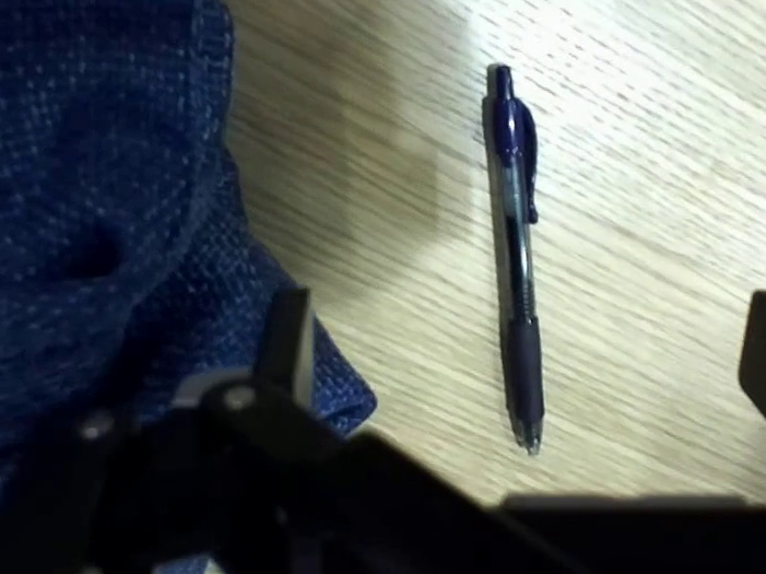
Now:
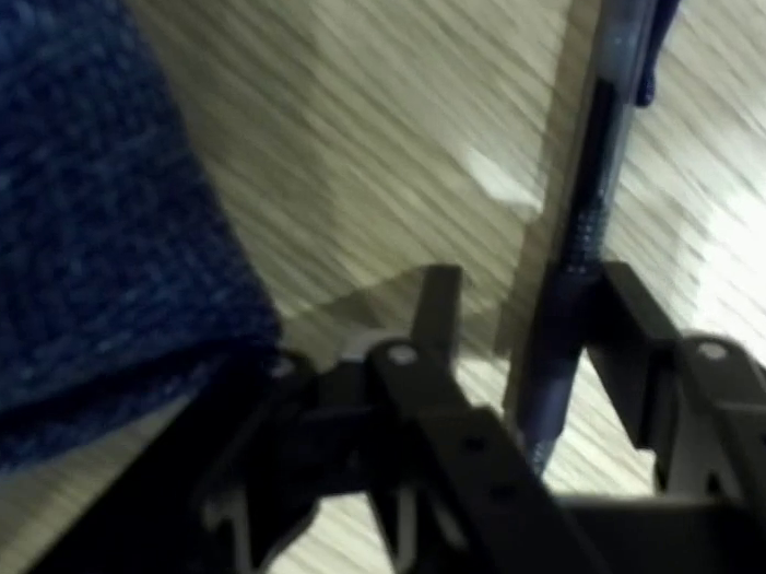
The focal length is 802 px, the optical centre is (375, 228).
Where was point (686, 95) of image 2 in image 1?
[556, 211]
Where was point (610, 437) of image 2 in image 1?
[574, 414]
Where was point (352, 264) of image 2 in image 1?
[397, 347]
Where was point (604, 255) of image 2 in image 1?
[539, 308]
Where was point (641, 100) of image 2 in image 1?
[532, 220]
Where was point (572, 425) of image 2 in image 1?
[549, 411]
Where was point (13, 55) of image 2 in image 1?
[254, 302]
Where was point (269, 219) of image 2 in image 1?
[345, 333]
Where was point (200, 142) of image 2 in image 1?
hidden
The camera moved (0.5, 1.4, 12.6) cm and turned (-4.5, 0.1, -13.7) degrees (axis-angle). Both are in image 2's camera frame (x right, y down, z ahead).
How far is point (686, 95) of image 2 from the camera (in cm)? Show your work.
In image 1: (556, 211)
Lens distortion: small
Without the rotation = (556, 211) rotated by (4.5, -0.1, 13.7) degrees = (561, 192)
Disparity in x = 561 - 686 = -125 px
Pixels from centre = 561 - 375 = 186 px
Depth = (focal length × move right - pixels from centre × move ahead) / disparity = (802 × 0.5 - 186 × 12.6) / (-125) = (401 - 2343.6) / (-125) = -1942.6 / (-125) = 15.5 cm
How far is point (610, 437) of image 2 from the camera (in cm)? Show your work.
In image 1: (574, 414)
Lens distortion: small
Without the rotation = (574, 414) rotated by (4.5, -0.1, 13.7) degrees = (528, 390)
Disparity in x = 528 - 610 = -82 px
Pixels from centre = 528 - 375 = 153 px
Depth = (focal length × move right - pixels from centre × move ahead) / disparity = (802 × 0.5 - 153 × 12.6) / (-82) = (401 - 1927.8) / (-82) = -1526.8 / (-82) = 18.6 cm
